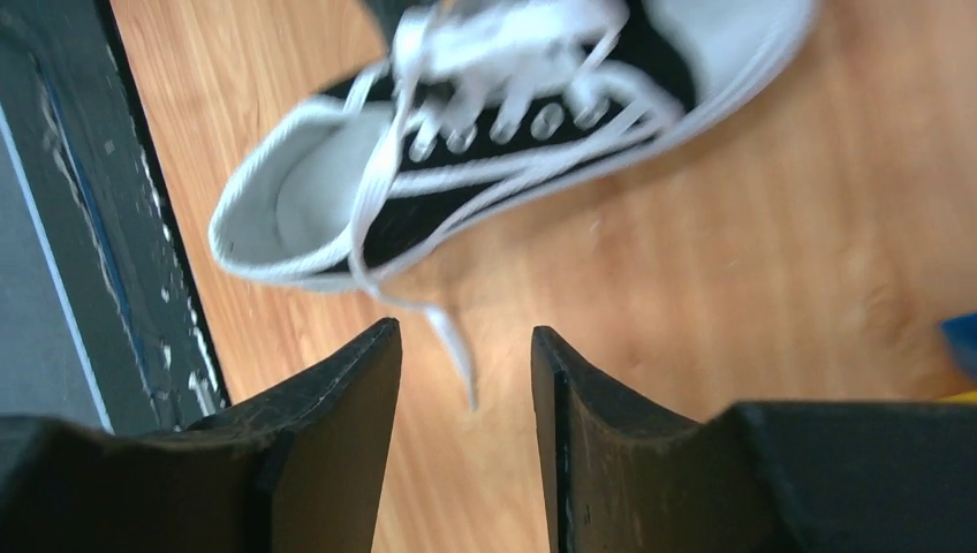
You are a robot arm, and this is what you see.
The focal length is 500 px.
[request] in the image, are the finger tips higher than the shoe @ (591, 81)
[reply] No
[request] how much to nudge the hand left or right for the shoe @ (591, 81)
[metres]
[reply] Right by 0.041 m
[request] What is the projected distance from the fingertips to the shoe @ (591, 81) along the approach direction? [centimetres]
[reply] 7.0 cm
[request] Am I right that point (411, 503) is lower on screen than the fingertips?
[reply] Yes
